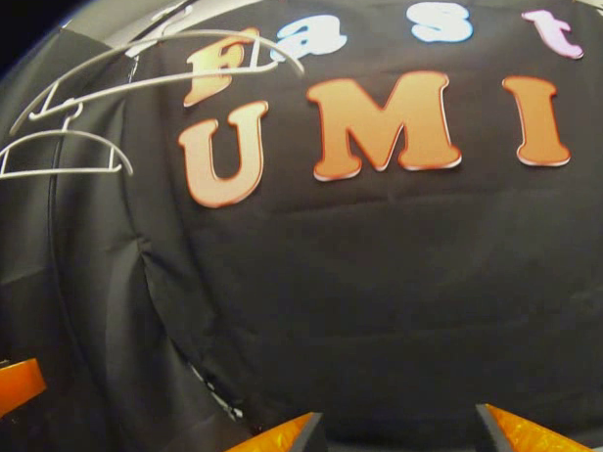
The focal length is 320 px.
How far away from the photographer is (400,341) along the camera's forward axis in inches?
30.00

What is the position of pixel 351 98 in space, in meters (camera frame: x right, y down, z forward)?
(0.111, -0.400, 0.787)

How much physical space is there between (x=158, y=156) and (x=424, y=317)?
1052mm

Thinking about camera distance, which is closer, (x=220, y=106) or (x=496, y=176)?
(x=496, y=176)

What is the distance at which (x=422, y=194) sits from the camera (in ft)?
2.403

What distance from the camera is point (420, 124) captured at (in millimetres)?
726

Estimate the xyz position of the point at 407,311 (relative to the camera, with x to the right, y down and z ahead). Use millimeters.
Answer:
(275, 254, 753)

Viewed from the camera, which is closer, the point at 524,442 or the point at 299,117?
the point at 524,442

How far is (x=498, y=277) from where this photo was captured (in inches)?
25.97

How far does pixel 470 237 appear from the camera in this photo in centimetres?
68.9

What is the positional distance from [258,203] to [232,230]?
127 millimetres

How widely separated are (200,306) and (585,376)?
1.324 m

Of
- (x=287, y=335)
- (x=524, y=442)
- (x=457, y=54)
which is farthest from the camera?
(x=287, y=335)

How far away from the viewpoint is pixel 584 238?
564 millimetres

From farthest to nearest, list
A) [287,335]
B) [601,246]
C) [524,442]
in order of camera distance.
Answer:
[287,335] → [601,246] → [524,442]

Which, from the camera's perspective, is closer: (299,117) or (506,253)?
(506,253)

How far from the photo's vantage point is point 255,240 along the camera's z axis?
905 mm

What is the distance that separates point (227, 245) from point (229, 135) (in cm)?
37.5

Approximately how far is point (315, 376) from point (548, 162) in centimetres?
97.8

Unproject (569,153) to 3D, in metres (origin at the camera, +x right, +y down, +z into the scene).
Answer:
(0.659, -0.264, 0.577)

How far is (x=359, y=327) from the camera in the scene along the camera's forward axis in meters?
0.805

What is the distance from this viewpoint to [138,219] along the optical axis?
1.012 m

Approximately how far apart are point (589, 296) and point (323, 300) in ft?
2.504
